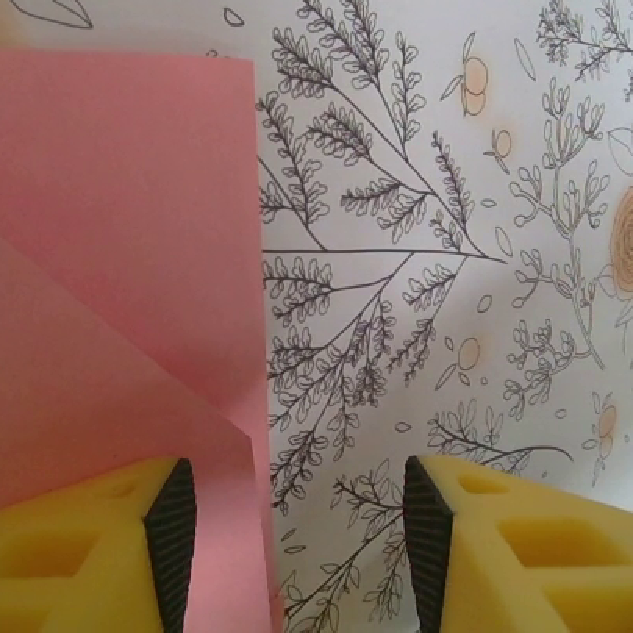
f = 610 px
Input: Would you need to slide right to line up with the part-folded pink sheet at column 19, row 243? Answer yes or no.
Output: No
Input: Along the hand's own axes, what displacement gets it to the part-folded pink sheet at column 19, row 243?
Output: Left: 39 mm, then up: 37 mm, then forward: 7 mm
